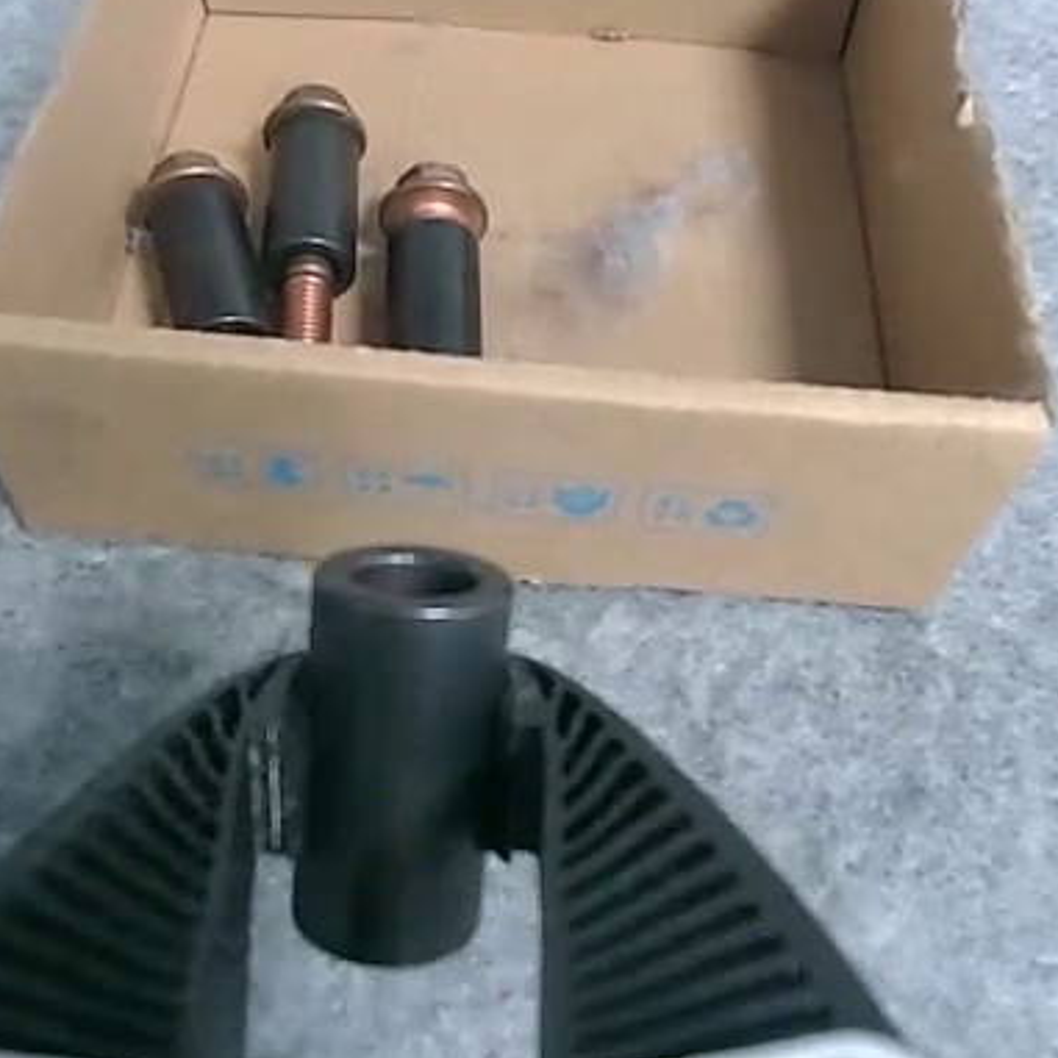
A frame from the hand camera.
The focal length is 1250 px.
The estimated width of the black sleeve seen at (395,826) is 1.9 cm.
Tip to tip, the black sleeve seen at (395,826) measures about 4.0 cm.
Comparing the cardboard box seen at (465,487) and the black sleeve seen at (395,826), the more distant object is the cardboard box.
